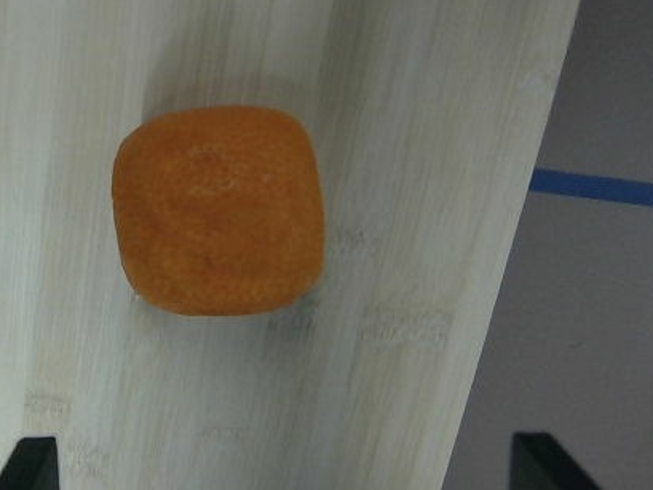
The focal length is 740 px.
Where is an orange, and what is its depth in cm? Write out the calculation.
Position in the image: (217, 195)
Edges: (114, 210), (321, 210)
Size in the image = 321 − 114 = 207 px
Physical size ≈ 6.0 cm
Depth = focal length × physical size ÷ size in the image = 740 × 6.0 ÷ 207 = 21.4 cm
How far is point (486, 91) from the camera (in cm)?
23.9
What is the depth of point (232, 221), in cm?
19.9
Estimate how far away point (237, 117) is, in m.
0.209
